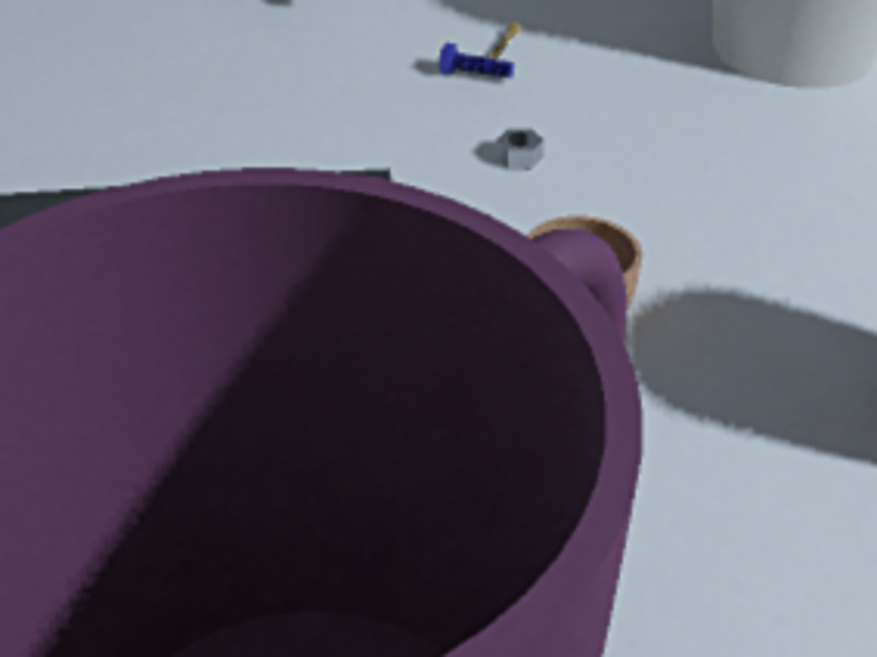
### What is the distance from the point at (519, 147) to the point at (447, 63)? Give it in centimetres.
5.8

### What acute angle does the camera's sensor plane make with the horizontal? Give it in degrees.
50

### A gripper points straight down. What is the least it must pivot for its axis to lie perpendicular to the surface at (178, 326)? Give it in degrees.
89

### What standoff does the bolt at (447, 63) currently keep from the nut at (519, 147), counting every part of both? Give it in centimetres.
3.7

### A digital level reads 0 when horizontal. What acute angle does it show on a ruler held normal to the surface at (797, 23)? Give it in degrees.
9

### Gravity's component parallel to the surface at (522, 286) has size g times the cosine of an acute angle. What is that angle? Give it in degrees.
1

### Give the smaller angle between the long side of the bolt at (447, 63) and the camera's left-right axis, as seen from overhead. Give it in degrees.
19

